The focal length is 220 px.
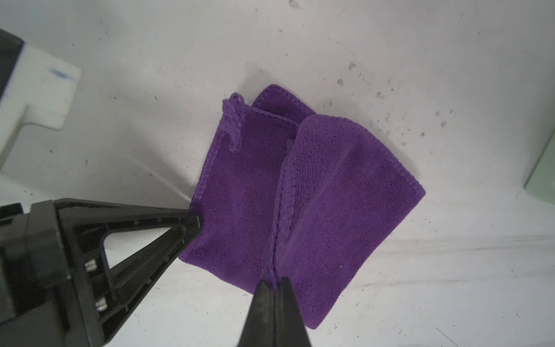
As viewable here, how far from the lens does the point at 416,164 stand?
0.184 meters

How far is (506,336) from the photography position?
0.787 feet

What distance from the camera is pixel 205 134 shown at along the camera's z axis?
16.1 cm

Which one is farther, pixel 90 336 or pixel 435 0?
pixel 435 0

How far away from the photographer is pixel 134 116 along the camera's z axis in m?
0.154

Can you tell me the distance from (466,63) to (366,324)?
0.235 metres

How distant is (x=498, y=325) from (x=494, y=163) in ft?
0.566

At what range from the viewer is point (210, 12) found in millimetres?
144

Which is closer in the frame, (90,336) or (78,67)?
(90,336)

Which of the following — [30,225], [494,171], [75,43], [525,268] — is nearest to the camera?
[30,225]

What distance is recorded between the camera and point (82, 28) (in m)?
0.139

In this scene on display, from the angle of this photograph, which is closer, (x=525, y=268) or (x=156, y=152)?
(x=156, y=152)

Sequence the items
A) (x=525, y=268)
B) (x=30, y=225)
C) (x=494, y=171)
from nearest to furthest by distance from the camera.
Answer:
1. (x=30, y=225)
2. (x=494, y=171)
3. (x=525, y=268)

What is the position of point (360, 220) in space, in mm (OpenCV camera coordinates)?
(69, 37, 181)

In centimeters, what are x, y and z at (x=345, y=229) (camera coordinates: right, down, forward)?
(5.7, 4.3, 18.2)

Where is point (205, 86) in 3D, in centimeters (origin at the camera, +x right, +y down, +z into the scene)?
(-5.2, -5.9, 15.4)

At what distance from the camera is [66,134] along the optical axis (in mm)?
152

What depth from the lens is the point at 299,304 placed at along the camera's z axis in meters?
0.191

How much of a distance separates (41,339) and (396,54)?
25.1cm

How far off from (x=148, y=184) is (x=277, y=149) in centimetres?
10.2

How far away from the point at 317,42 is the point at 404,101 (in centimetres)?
8.2

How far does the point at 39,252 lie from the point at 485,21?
0.980ft

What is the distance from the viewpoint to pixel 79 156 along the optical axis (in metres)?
0.156
